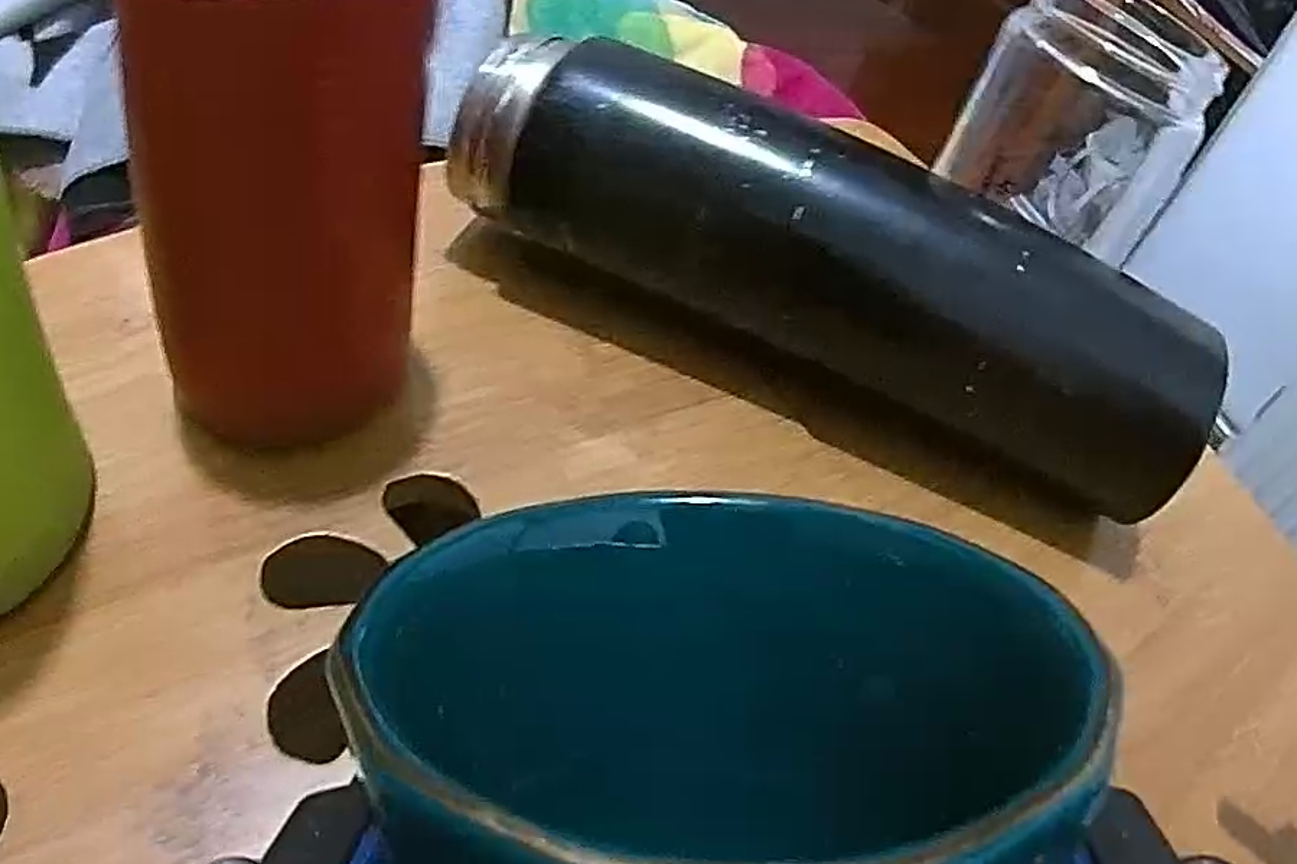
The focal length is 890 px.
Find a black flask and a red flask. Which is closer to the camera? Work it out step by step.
Black flask: pixel (836, 283), depth ≈ 20.5 cm
Red flask: pixel (280, 153), depth ≈ 12.8 cm
Comparison: 12.8 < 20.5
Closer: red flask
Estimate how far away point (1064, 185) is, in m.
0.231
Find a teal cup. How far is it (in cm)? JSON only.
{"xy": [722, 772], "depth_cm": 12.3}
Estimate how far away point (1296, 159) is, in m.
1.112
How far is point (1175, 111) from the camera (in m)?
0.215
